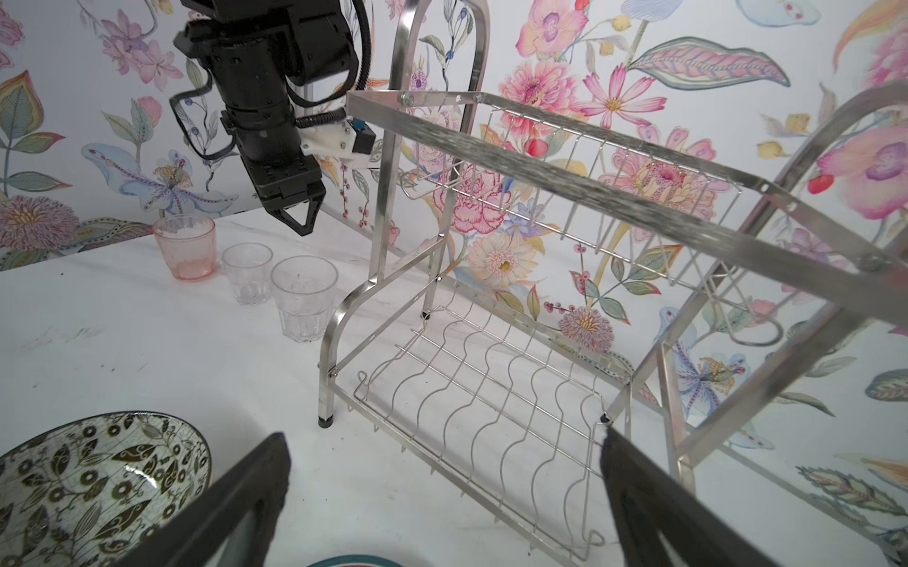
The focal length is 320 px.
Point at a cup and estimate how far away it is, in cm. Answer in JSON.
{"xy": [194, 241], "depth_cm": 45.8}
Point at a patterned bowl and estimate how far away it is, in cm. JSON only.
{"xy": [96, 483], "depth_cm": 23.4}
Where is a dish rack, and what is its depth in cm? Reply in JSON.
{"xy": [487, 392], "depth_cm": 45.2}
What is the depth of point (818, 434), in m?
0.448
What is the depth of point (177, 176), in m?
0.607
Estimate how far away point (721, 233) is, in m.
0.134
